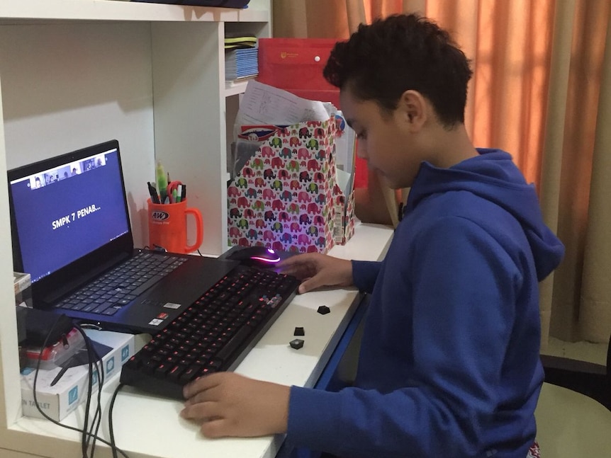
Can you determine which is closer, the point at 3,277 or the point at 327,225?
the point at 3,277

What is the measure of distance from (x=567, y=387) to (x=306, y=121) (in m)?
0.78

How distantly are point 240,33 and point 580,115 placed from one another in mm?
920

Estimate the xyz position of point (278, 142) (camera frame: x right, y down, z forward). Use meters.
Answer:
(-0.06, -0.19, 1.45)

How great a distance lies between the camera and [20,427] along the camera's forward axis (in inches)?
31.1

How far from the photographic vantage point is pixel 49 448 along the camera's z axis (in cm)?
78

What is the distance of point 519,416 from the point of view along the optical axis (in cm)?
94

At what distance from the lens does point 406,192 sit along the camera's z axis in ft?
6.02

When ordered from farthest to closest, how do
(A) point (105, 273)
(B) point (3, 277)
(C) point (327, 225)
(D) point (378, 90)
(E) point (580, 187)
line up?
1. (E) point (580, 187)
2. (C) point (327, 225)
3. (A) point (105, 273)
4. (D) point (378, 90)
5. (B) point (3, 277)

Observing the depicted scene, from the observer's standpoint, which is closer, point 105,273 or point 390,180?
point 390,180

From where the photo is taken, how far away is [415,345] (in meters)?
0.82

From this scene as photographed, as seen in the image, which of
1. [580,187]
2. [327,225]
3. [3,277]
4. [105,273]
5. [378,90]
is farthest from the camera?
[580,187]

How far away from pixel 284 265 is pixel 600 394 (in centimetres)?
66

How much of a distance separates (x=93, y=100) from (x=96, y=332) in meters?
0.54

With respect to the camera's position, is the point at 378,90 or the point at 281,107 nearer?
the point at 378,90

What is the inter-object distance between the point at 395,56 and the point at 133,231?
0.78 m

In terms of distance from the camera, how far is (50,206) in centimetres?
110

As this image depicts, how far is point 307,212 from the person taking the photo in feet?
4.82

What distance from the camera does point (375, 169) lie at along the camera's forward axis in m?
1.04

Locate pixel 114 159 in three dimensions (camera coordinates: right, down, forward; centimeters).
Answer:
(-39, -14, 130)

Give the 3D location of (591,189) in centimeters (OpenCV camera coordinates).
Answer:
(75, -10, 168)

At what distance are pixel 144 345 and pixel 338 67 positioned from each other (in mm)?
536

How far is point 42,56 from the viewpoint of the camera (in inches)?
46.0
